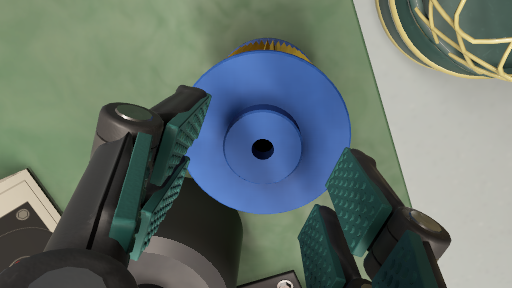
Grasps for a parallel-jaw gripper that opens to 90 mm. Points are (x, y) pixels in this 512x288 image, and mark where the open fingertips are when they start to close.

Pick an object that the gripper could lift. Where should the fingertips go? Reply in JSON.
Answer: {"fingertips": [[205, 138], [323, 146]]}

